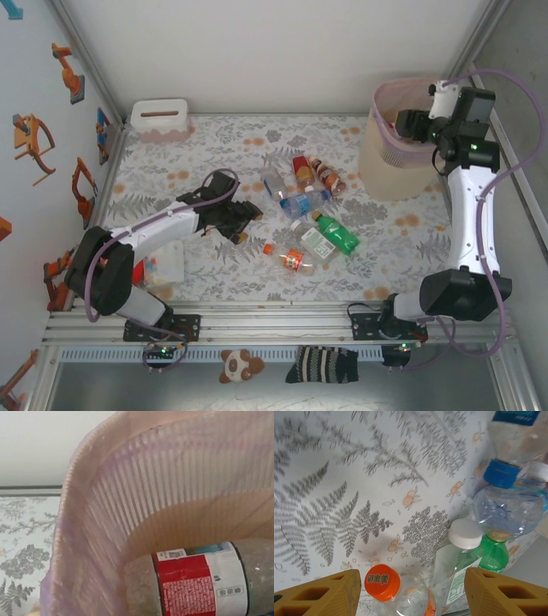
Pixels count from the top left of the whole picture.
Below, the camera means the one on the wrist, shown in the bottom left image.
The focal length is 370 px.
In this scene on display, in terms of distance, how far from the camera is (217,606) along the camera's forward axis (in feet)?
0.882

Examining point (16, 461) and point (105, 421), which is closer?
point (105, 421)

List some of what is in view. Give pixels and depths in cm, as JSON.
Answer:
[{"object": "bin", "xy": [247, 412], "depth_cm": 25.7}]

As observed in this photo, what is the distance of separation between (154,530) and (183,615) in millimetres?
84

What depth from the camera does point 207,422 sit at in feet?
0.857

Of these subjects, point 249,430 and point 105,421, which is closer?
point 105,421

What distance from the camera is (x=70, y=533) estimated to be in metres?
0.198

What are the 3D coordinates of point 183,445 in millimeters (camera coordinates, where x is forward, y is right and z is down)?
(274, 34, -50)

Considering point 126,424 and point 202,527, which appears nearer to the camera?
point 126,424

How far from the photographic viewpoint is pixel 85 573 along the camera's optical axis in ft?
0.656

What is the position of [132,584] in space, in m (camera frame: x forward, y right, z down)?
(0.280, -0.003, 0.054)

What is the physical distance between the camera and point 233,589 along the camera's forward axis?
26.8cm

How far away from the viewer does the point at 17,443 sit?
621mm

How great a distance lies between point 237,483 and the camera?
0.310 m

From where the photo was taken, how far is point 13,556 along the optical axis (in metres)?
0.561

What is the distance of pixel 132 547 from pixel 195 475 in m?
0.078

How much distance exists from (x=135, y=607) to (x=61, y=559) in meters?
0.113

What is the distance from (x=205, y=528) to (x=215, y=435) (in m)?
0.105
